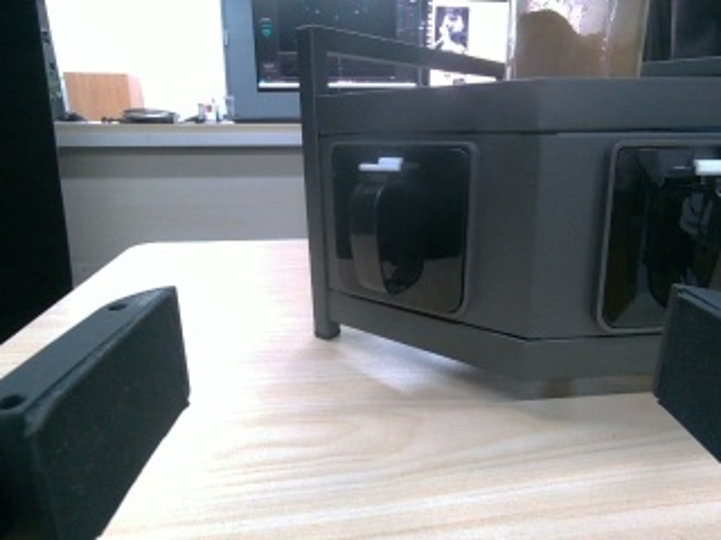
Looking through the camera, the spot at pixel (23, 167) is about 122 centimetres away.
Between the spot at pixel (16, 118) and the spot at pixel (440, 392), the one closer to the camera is the spot at pixel (440, 392).
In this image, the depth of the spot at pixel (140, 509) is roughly 17 centimetres.
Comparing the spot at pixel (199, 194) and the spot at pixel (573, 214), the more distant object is the spot at pixel (199, 194).
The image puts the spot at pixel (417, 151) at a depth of 25 centimetres.
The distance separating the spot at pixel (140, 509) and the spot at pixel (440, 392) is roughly 15 centimetres.
